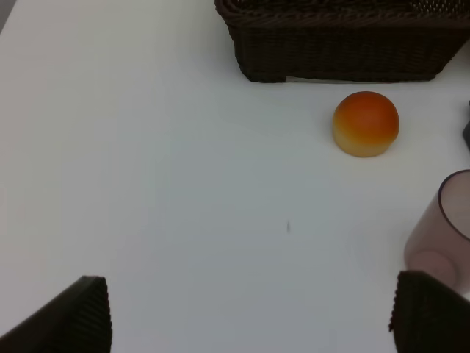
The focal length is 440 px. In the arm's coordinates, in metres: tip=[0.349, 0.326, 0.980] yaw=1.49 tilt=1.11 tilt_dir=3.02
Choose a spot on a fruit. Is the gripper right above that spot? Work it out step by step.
Fruit: at (366, 121)
Going straight down, the gripper lands: below the image
Offset right in the image ~ 0.137 m
Offset up in the image ~ 0.270 m
Image right, in the arm's axes = (cos(yaw), sin(yaw)) = (cos(1.49), sin(1.49)) = (0.081, 0.997)
Image up, in the arm's axes = (-sin(yaw), cos(yaw)) = (-0.997, 0.081)
Move = offset right * image right + offset up * image up = 0.137 * (0.081, 0.997) + 0.270 * (-0.997, 0.081) = (-0.258, 0.158) m
Target = tip + move = (0.349, 0.326) + (-0.258, 0.158) = (0.091, 0.484) m
Distance to move = sqrt((-0.258)**2 + 0.158**2) = 0.303 m
Lined up (within 0.02 m)? 0.303 >= 0.02, so no
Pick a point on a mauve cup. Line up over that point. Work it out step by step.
Mauve cup: at (438, 245)
Going straight down, the gripper lands: below the image
Offset right in the image ~ 0.153 m
Offset up in the image ~ 0.116 m
Image right, in the arm's axes = (cos(yaw), sin(yaw)) = (cos(1.49), sin(1.49)) = (0.081, 0.997)
Image up, in the arm's axes = (-sin(yaw), cos(yaw)) = (-0.997, 0.081)
Move = offset right * image right + offset up * image up = 0.153 * (0.081, 0.997) + 0.116 * (-0.997, 0.081) = (-0.103, 0.162) m
Target = tip + move = (0.349, 0.326) + (-0.103, 0.162) = (0.246, 0.488) m
Distance to move = sqrt((-0.103)**2 + 0.162**2) = 0.192 m
Lined up before moving (within 0.02 m)? 0.192 >= 0.02, so no
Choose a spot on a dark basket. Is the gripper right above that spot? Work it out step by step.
Dark basket: at (387, 40)
Going straight down, the gripper lands: below the image
Offset right in the image ~ 0.161 m
Offset up in the image ~ 0.346 m
Image right, in the arm's axes = (cos(yaw), sin(yaw)) = (cos(1.49), sin(1.49)) = (0.081, 0.997)
Image up, in the arm's axes = (-sin(yaw), cos(yaw)) = (-0.997, 0.081)
Move = offset right * image right + offset up * image up = 0.161 * (0.081, 0.997) + 0.346 * (-0.997, 0.081) = (-0.332, 0.189) m
Target = tip + move = (0.349, 0.326) + (-0.332, 0.189) = (0.017, 0.515) m
Distance to move = sqrt((-0.332)**2 + 0.189**2) = 0.382 m
Lined up (within 0.02 m)? 0.382 >= 0.02, so no
